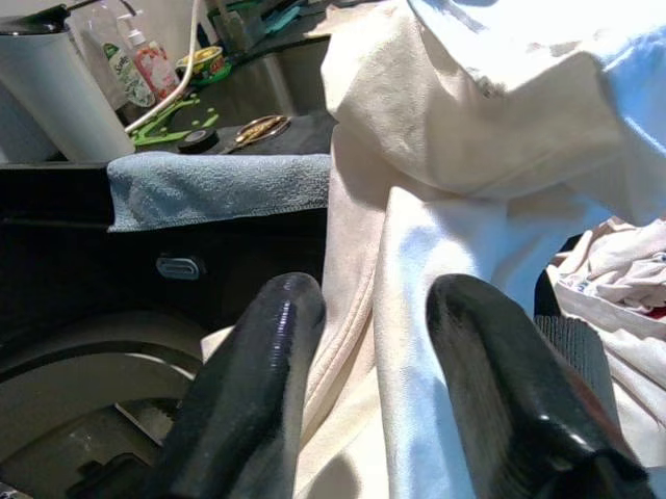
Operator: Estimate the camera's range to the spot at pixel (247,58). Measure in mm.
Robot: 1000 millimetres.
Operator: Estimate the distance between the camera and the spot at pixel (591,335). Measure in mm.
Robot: 149 millimetres.
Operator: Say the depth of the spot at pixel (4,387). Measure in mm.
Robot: 381 millimetres.
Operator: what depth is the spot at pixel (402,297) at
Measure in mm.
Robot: 125 millimetres.
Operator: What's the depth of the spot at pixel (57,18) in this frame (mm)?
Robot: 597 millimetres.
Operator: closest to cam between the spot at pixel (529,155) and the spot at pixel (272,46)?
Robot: The spot at pixel (529,155).
